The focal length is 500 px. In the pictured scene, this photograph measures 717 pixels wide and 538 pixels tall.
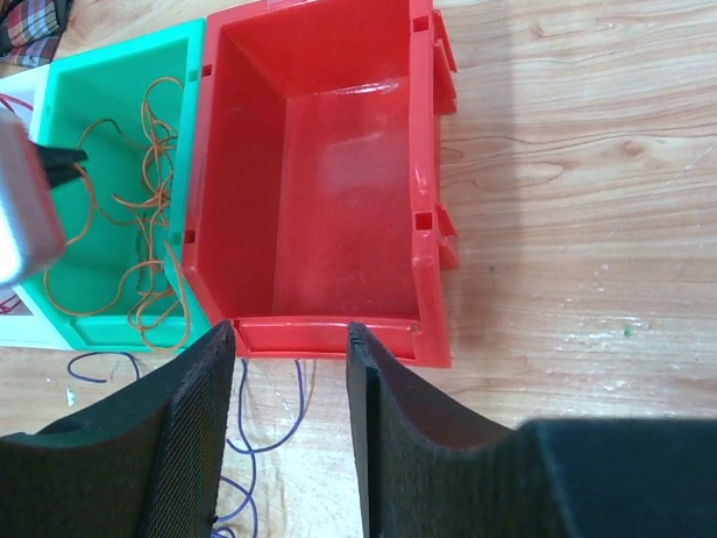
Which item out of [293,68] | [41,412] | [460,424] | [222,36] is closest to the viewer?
[460,424]

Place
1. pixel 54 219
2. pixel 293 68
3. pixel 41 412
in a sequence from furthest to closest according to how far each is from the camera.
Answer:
pixel 41 412
pixel 293 68
pixel 54 219

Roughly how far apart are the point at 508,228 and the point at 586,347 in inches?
2.70

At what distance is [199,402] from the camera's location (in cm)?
9.6

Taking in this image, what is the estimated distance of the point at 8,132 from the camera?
0.104 meters

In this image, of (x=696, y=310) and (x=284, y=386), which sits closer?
(x=696, y=310)

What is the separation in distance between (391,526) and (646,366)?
0.208m

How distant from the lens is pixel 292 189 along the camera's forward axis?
31.2 centimetres

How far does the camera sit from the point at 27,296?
0.282 metres

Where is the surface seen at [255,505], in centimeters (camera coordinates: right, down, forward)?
(-6.0, 13.7, 28.4)

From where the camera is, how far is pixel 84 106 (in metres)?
0.307

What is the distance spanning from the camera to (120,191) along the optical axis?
33.3 centimetres

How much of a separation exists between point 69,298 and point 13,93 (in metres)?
0.143

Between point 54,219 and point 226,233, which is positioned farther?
point 226,233

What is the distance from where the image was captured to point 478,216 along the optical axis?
0.897 feet

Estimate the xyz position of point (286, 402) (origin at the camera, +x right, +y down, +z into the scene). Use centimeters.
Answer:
(-4.2, 7.8, 29.0)

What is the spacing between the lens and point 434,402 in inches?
3.44

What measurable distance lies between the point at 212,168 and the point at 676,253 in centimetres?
22.2

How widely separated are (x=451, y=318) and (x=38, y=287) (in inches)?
9.34

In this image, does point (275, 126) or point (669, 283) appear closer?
point (669, 283)

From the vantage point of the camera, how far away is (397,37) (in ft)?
0.867

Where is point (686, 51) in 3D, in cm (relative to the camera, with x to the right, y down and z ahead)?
(15.8, -10.5, 25.6)

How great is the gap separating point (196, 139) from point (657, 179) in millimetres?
224
